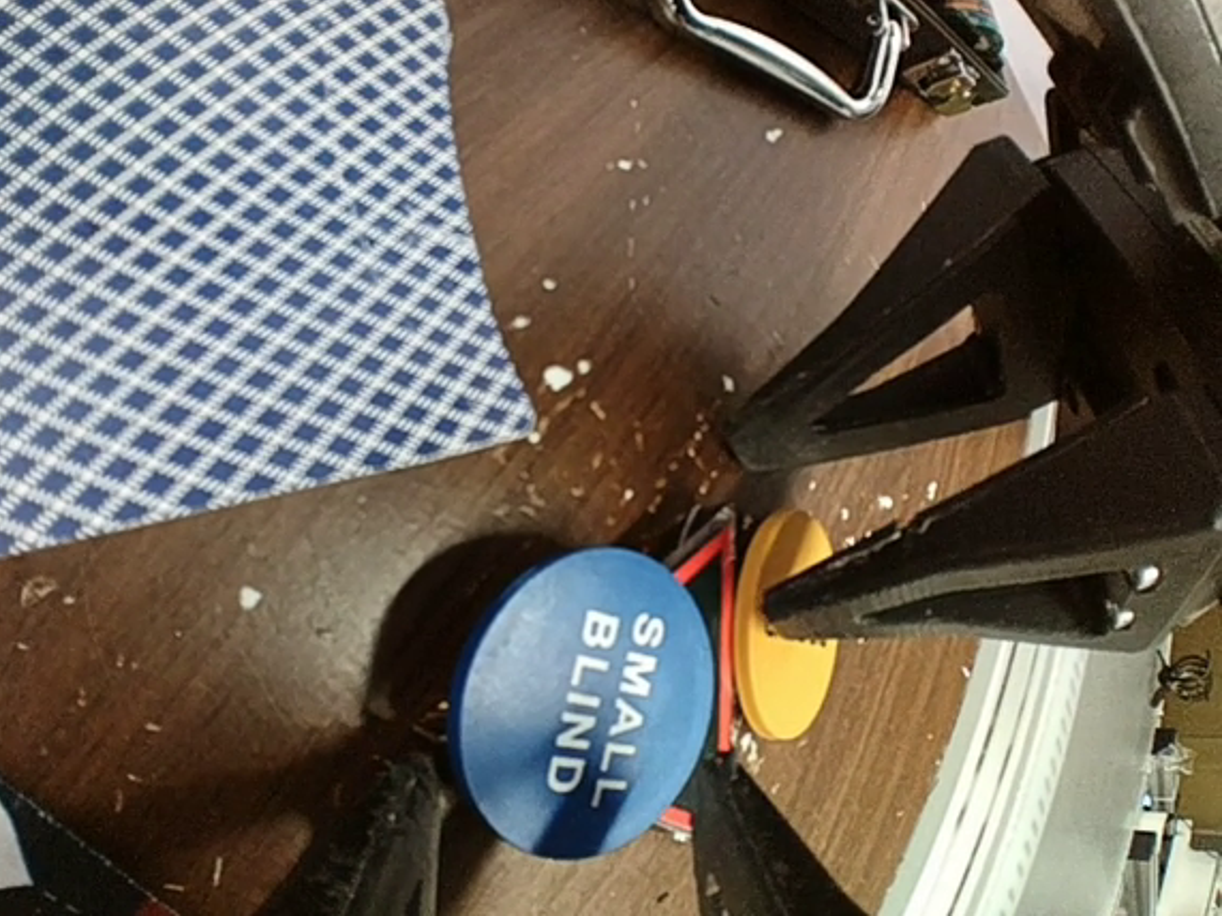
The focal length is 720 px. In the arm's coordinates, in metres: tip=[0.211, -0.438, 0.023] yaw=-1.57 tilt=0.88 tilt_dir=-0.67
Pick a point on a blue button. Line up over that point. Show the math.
Blue button: at (583, 692)
Going straight down, the gripper lands at: (562, 790)
Error right in the picture ≈ 0.003 m
Error up in the picture ≈ 0.015 m
Picture right, in the arm's axes = (cos(yaw), sin(yaw)) = (cos(-1.57), sin(-1.57)) = (0.001, -1.000)
Picture up, in the arm's axes = (-sin(yaw), cos(yaw)) = (1.000, 0.001)
Move = error right × picture right + error up × picture up = 0.003 × (0.001, -1.000) + 0.015 × (1.000, 0.001) = (0.015, -0.003) m
New position = tip + move = (0.211, -0.438) + (0.015, -0.003) = (0.226, -0.441) m
Length of the move = √(0.015² + (-0.003)²) = 0.015 m
Lined up to begin with (within 0.02 m)? 0.015 < 0.02, so yes
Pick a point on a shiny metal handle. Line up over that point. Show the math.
Shiny metal handle: at (773, 60)
Going straight down, the gripper lands at: (562, 790)
Error right in the picture ≈ 0.067 m
Error up in the picture ≈ 0.158 m
Picture right, in the arm's axes = (cos(yaw), sin(yaw)) = (cos(-1.57), sin(-1.57)) = (0.001, -1.000)
Picture up, in the arm's axes = (-sin(yaw), cos(yaw)) = (1.000, 0.001)
Move = error right × picture right + error up × picture up = 0.067 × (0.001, -1.000) + 0.158 × (1.000, 0.001) = (0.158, -0.067) m
New position = tip + move = (0.211, -0.438) + (0.158, -0.067) = (0.369, -0.505) m
Length of the move = √(0.158² + (-0.067)²) = 0.172 m
Lined up to begin with (within 0.02 m)? 0.172 ≥ 0.02, so no
